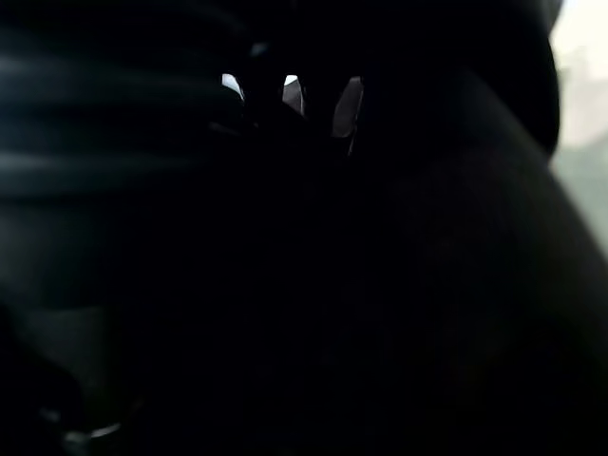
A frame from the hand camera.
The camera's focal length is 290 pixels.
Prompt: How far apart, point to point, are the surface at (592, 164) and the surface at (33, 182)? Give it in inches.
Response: Approximately 8.1 in.

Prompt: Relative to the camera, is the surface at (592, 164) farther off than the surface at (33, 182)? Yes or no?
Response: yes

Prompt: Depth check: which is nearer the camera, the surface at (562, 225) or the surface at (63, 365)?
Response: Pretty sure it's the surface at (63, 365).

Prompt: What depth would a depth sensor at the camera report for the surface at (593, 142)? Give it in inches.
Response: It's about 5.3 in away.

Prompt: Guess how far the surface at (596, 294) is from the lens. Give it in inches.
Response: Around 3.0 in.

